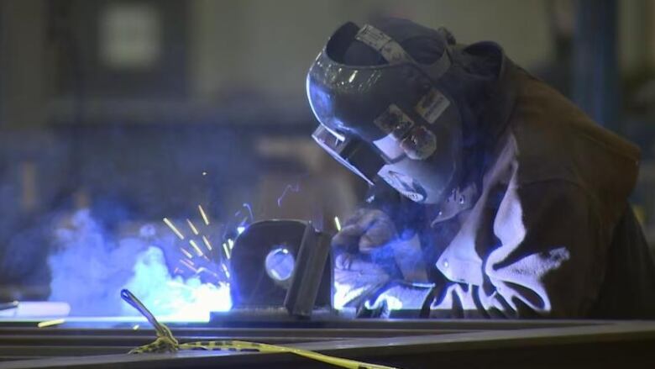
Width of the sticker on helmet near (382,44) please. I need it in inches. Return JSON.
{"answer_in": 1.1}
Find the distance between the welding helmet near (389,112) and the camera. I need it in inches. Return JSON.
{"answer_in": 88.9}
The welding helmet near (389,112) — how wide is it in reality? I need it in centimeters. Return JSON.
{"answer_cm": 22.3}
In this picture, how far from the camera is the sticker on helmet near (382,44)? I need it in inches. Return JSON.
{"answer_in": 89.7}
